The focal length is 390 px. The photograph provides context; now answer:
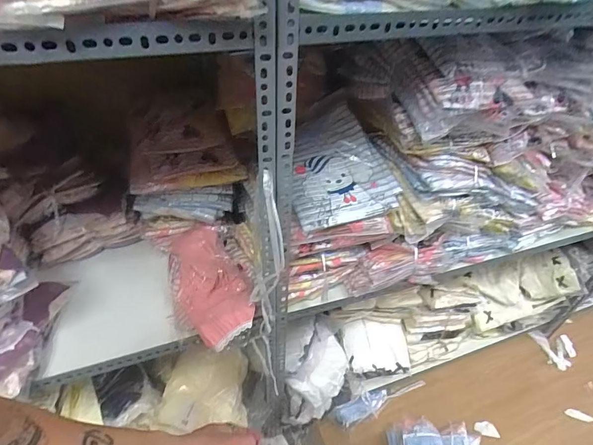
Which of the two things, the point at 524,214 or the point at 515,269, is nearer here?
the point at 524,214

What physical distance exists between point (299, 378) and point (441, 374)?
2.652 feet

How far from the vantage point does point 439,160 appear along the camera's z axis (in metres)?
0.847

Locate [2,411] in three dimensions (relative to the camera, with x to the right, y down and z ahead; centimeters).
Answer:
(-27.5, 17.7, 36.0)

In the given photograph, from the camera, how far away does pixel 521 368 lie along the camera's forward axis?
1.684 m

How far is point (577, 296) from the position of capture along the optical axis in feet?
5.120

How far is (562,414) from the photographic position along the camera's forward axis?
1.541 meters

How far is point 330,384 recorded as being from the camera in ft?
3.944

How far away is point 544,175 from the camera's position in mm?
1034

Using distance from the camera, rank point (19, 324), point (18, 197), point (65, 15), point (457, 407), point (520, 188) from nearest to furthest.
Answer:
point (65, 15) < point (19, 324) < point (18, 197) < point (520, 188) < point (457, 407)

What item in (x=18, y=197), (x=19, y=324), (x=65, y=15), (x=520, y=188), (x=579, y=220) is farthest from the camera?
(x=579, y=220)

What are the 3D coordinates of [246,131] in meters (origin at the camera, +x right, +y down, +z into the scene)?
(-0.116, -0.212, 0.897)

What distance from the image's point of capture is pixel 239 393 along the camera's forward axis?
117.8 centimetres

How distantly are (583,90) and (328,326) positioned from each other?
3.124ft

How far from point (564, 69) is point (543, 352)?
138.3cm

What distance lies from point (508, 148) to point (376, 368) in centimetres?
80.2

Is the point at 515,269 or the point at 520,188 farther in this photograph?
the point at 515,269

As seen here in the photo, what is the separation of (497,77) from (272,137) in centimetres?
50.2

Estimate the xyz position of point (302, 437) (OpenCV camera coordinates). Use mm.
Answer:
(22, 749, 1345)

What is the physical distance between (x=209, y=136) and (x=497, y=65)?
0.662m

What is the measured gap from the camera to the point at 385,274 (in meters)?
0.922

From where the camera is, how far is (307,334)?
1217mm

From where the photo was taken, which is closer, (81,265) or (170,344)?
(170,344)
